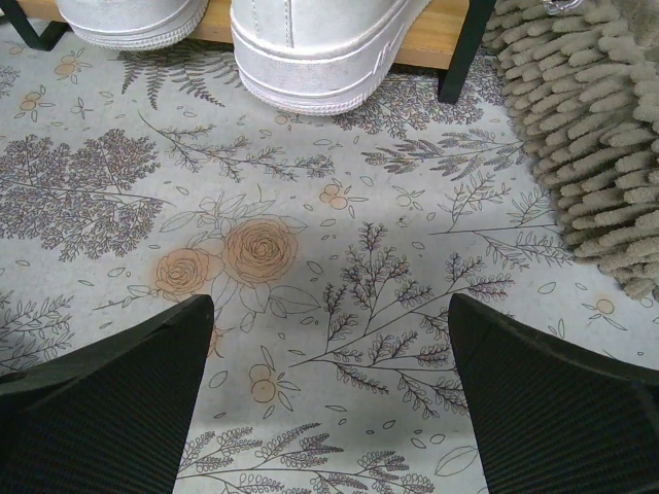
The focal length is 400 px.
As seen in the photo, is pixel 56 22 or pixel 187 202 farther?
pixel 56 22

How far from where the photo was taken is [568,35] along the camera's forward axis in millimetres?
213

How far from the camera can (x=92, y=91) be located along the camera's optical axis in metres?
0.26

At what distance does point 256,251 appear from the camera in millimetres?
211

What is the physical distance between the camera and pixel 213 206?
0.22 m

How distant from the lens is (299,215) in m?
0.22

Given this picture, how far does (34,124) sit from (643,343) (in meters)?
0.36

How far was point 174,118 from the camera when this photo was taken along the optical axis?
25.0cm

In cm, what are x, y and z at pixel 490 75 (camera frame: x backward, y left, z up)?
(-27.3, -11.0, 12.2)

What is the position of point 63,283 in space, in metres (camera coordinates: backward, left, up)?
(-0.200, 0.136, -0.016)

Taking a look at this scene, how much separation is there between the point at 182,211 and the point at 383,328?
12.6 centimetres

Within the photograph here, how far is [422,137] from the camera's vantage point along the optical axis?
247 millimetres

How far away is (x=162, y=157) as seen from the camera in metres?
0.24

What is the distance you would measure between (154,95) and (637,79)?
0.27m

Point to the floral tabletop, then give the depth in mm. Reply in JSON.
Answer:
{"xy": [309, 206], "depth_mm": 223}

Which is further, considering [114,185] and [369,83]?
[114,185]

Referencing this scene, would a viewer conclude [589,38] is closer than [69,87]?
Yes

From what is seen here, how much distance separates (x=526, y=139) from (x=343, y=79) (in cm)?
12.2
